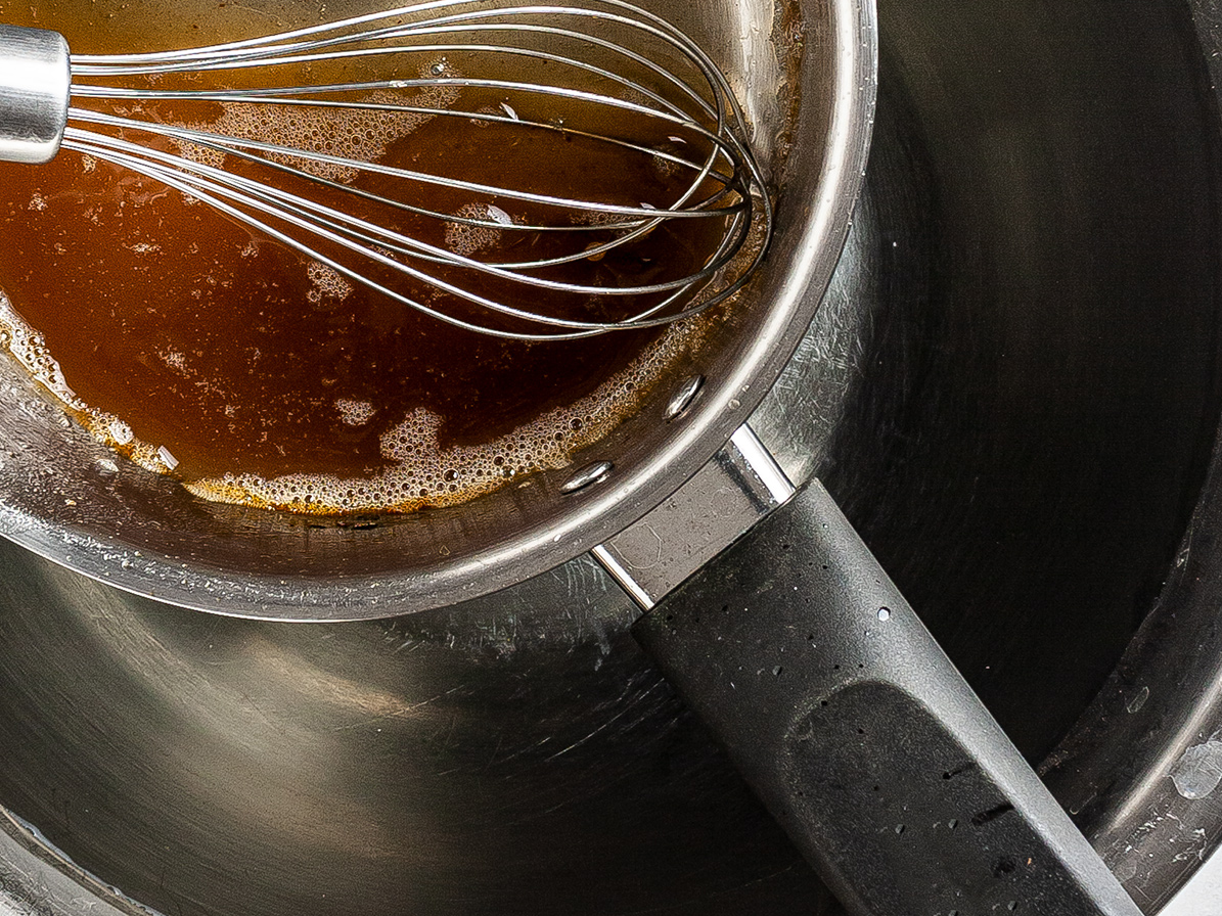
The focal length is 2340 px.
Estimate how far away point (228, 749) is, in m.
0.379
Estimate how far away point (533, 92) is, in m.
0.342
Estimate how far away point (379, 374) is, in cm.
34.9
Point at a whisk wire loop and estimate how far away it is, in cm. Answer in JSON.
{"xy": [485, 222], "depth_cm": 32.3}
